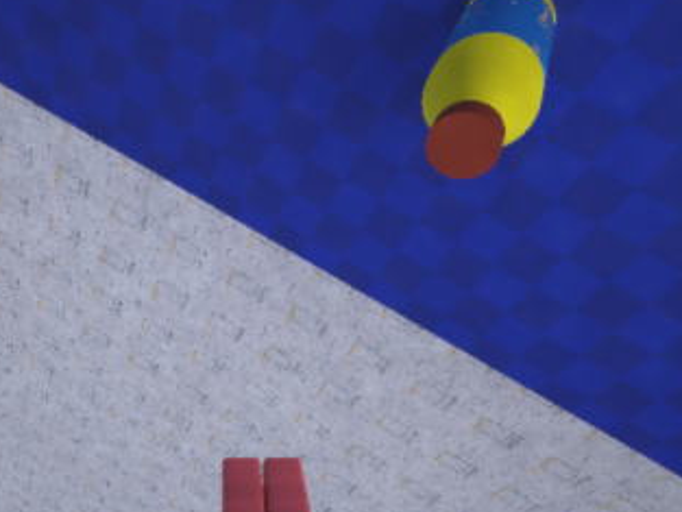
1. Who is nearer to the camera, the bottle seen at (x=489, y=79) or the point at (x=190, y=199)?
That would be the bottle seen at (x=489, y=79).
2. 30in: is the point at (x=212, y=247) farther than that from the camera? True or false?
true
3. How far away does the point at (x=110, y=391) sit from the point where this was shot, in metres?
I'd say 2.043m.
